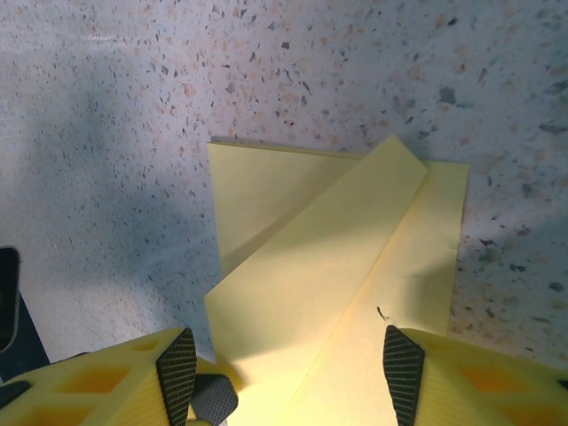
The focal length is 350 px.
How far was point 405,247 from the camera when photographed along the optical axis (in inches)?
3.71

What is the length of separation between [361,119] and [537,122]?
3.9cm

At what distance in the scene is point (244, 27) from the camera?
0.354ft

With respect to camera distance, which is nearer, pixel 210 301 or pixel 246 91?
pixel 246 91

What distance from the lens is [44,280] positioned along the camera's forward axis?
1.386 feet

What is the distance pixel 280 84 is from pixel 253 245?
0.061 meters

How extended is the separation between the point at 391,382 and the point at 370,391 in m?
0.038

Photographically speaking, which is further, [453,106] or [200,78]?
[200,78]

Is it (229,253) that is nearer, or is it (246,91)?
(246,91)

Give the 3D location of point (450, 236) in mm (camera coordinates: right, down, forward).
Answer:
(41, 5, 85)

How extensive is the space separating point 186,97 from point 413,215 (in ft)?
0.321

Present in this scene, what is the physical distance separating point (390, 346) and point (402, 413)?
0.048 ft

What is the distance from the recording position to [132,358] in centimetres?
7.3

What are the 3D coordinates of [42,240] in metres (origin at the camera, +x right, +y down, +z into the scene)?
(-0.260, 0.026, 0.368)

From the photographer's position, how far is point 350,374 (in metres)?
0.122

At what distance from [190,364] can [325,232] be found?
5.2cm

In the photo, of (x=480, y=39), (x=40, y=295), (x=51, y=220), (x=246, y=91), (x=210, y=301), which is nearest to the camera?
(x=480, y=39)

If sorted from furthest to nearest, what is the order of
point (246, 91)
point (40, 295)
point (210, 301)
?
1. point (40, 295)
2. point (210, 301)
3. point (246, 91)

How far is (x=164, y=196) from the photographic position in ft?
0.560

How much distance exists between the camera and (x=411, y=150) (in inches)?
3.37

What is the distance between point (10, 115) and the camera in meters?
0.308

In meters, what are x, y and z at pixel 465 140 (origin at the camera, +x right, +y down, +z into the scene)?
(0.040, -0.017, 0.077)

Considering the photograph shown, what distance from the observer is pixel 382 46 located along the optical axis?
0.083 m
